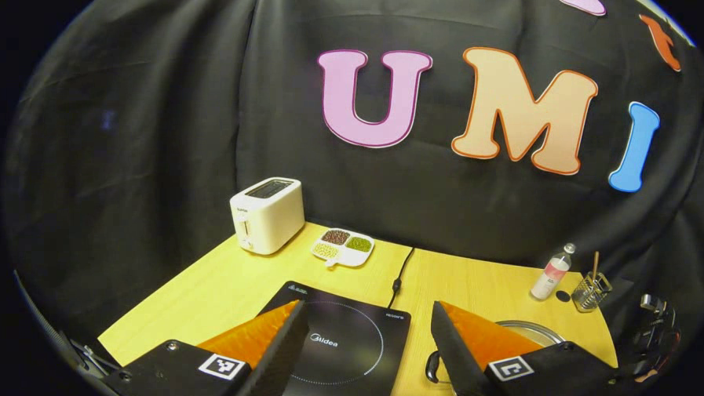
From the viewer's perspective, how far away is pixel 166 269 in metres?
0.705

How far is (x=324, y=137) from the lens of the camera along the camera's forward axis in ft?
2.347

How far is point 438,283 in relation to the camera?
58.0 cm

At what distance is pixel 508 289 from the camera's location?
0.541 metres

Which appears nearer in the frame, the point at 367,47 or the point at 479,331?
the point at 479,331

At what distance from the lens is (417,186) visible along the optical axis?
2.200 feet

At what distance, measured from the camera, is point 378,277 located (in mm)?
599

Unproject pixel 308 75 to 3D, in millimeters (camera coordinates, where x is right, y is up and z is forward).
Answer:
(-135, 416, 665)

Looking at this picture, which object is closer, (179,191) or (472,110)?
(472,110)

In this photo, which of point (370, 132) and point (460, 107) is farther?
point (370, 132)

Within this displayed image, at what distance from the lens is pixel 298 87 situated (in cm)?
68.7

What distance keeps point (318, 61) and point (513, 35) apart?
0.567m

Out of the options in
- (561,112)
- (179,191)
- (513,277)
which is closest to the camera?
(561,112)

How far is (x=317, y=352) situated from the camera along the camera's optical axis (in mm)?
321

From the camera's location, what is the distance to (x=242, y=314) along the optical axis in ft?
1.385

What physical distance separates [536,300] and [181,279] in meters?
0.917

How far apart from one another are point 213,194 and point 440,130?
2.600 ft

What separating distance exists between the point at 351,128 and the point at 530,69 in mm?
539

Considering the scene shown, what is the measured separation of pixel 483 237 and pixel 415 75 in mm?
549

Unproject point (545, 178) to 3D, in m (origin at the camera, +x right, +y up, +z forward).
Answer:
(0.525, 0.063, 0.537)

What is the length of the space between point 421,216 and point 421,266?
163 millimetres

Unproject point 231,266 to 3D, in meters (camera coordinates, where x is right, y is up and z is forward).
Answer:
(-0.313, -0.197, 0.571)

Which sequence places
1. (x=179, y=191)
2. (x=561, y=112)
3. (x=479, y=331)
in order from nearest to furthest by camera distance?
(x=479, y=331) → (x=561, y=112) → (x=179, y=191)
